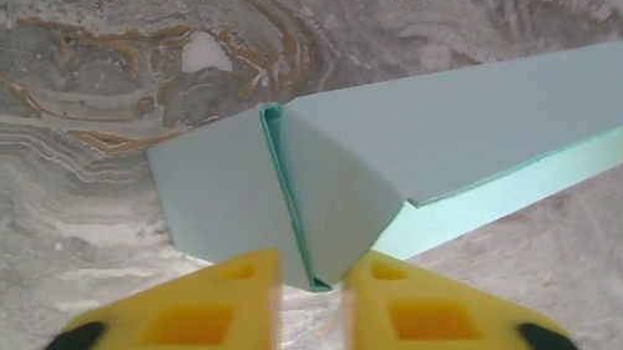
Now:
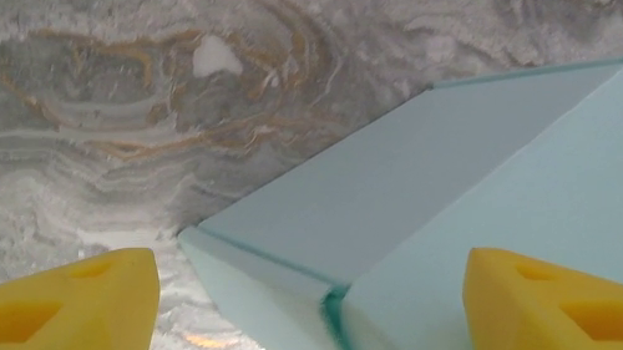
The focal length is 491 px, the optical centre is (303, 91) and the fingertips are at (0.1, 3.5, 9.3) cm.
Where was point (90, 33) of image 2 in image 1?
[78, 23]
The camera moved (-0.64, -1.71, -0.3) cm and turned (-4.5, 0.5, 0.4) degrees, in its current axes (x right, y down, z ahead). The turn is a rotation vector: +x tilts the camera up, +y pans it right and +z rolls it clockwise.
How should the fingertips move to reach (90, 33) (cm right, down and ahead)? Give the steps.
In image 1: (78, 23)
Lens distortion: small
Without the rotation = (78, 23) rotated by (4.5, -0.5, -0.4) degrees = (69, -16)
Shift in y = -16 - 33 = -49 px
Pixels from centre = -16 - 91 = -107 px
Depth = (focal length * move down - pixels from centre * move ahead) / shift = (491 * (-1.71) - (-107) * (-0.3)) / (-49) = (-839.61 - 32.1) / (-49) = -871.71 / (-49) = 17.8 cm
Right of the camera = (x - centre x) * depth / focal length = (90 - 303) * 17.8 / 491 = -7.7 cm
Down from the camera = (y - centre y) * depth / focal length = (33 - 91) * 17.8 / 491 = -2.1 cm
Offset = (right, down, depth) - fingertips = (-7.7, -2.1, 17.8) - (0.1, 3.5, 9.3) = (-7.8, -5.6, 8.5) cm
Would the fingertips close on that exact spot? no
